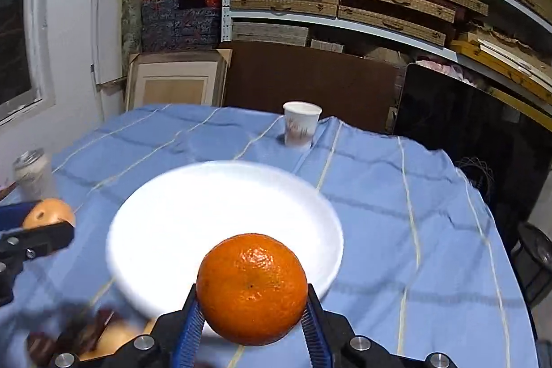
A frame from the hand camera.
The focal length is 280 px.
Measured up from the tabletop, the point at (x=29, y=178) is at seven centimetres.
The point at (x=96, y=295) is zero centimetres above the tabletop.
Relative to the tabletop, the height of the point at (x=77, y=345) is two centimetres.
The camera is twenty-three centimetres above the tabletop.
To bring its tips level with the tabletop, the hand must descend twelve centimetres.
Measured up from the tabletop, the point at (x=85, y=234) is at zero centimetres.
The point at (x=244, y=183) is two centimetres above the tabletop.
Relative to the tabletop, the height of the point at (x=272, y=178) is three centimetres.
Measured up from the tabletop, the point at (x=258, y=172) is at three centimetres.
